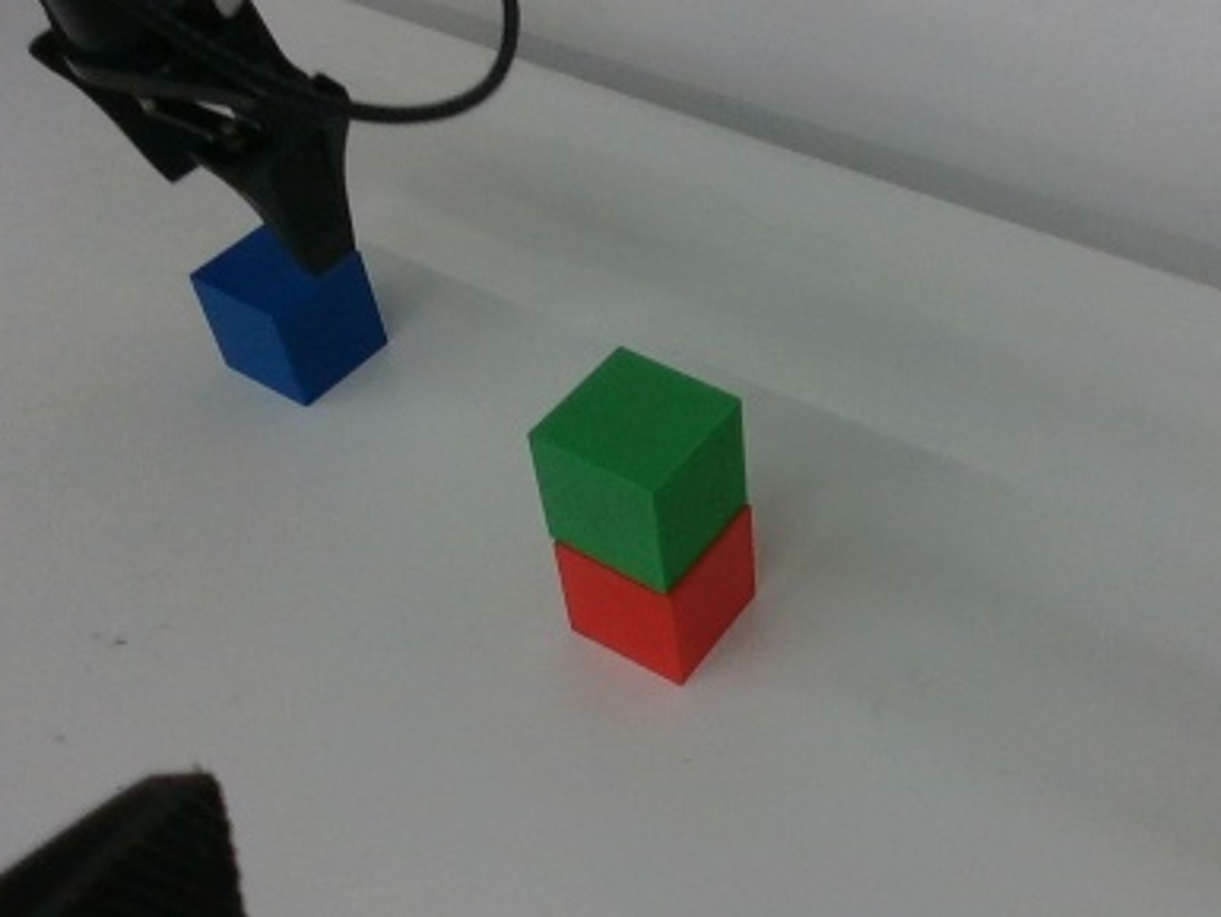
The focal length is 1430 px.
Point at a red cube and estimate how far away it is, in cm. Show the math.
Location: (658, 604)
Edge pixels: (572, 623), (755, 586)
Size in the image = √((755 - 572)² + (623 - 586)²) = 187 px
Real size ≈ 6.7 cm
Distance = focal length × real size / size in the image = 1430 × 6.7 / 187 = 51.2 cm
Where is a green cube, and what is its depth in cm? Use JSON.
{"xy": [635, 461], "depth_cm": 44.2}
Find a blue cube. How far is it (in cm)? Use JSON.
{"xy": [287, 315], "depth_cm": 58.5}
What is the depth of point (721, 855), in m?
0.47
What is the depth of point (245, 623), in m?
0.53
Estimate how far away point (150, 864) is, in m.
0.10
